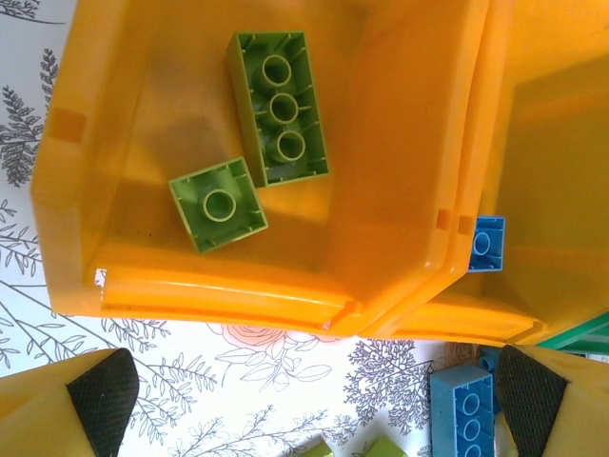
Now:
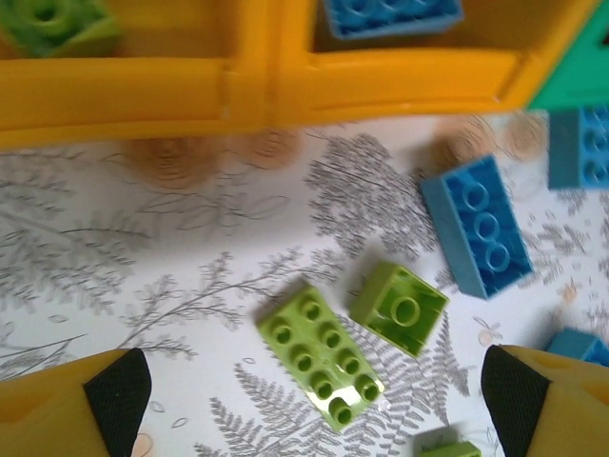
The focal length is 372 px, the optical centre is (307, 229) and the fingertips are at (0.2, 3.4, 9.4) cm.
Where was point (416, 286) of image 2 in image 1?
out of view
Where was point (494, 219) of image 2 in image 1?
[478, 424]
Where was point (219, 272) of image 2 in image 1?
[259, 421]
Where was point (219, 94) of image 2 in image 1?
[333, 315]
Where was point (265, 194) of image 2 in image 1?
[315, 362]
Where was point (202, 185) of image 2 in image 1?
[271, 345]
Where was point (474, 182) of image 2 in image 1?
[472, 393]
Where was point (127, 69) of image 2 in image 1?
[284, 292]
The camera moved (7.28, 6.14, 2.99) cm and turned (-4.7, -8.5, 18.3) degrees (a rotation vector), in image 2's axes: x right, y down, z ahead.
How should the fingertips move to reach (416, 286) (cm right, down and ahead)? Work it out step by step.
Match in image 1: out of view, so can't triangulate
Depth ≈ 17.6 cm
Right of the camera = (x - centre x) · depth / focal length = (416 - 307) · 17.6 / 372 = 5.2 cm
Down from the camera = (y - centre y) · depth / focal length = (286 - 229) · 17.6 / 372 = 2.7 cm
From the fingertips = (right, down, depth) - fingertips = (5.2, 2.7, 17.6) - (0.2, 3.4, 9.4) = (5.0, -0.7, 8.2) cm
Between the fingers? no
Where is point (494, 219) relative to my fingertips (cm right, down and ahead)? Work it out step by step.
Match in image 1: (478, 424)
Lens distortion: small
Corrected for the turn = (478, 424) rotated by (4.7, 8.5, -18.3) degrees = (595, 328)
Shift in y = 328 - 219 = 109 px
Pixels from centre = 328 - 229 = 99 px
Depth = (focal length · move down - pixels from centre · move ahead) / shift = (372 · 6.14 - 99 · 2.99) / 109 = (2284.08 - 296.01) / 109 = 1988.07 / 109 = 18.2 cm
Right of the camera = (x - centre x) · depth / focal length = (494 - 307) · 18.2 / 372 = 9.1 cm
Down from the camera = (y - centre y) · depth / focal length = (219 - 229) · 18.2 / 372 = -0.5 cm
From the fingertips = (right, down, depth) - fingertips = (9.1, -0.5, 18.2) - (0.2, 3.4, 9.4) = (8.9, -3.9, 8.8) cm
Between the fingers? no
